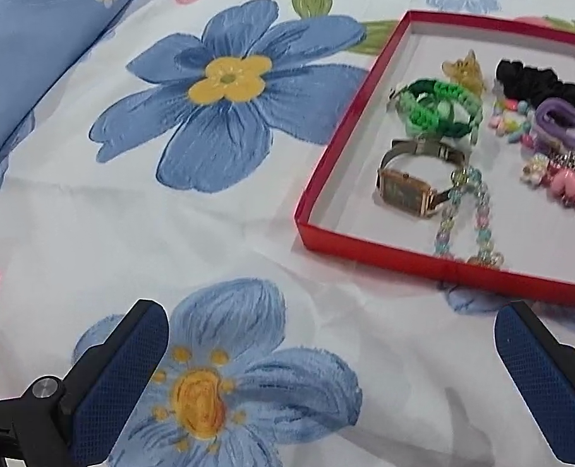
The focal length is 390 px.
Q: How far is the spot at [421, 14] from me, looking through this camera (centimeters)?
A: around 34.1 cm
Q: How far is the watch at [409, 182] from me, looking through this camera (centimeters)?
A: around 22.1 cm
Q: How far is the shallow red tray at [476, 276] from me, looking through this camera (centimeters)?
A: around 18.0 cm
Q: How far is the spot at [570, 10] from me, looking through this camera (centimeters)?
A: around 31.1 cm
